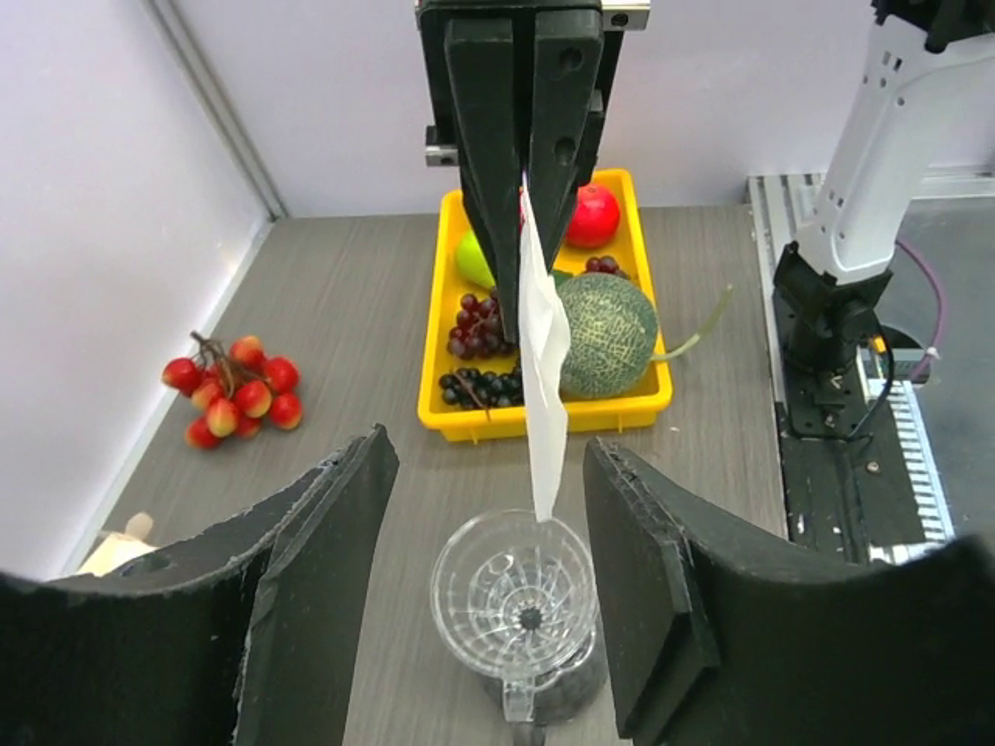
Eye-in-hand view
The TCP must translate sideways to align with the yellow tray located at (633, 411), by 13.2 centimetres to the right.
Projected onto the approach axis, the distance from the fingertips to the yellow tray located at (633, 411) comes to 25.9 centimetres.
